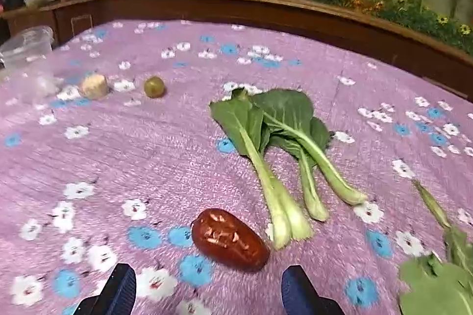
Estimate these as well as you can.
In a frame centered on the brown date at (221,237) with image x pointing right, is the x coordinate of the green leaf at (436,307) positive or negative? positive
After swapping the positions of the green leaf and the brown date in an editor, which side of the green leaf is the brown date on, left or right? right
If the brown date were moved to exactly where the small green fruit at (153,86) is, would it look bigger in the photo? no
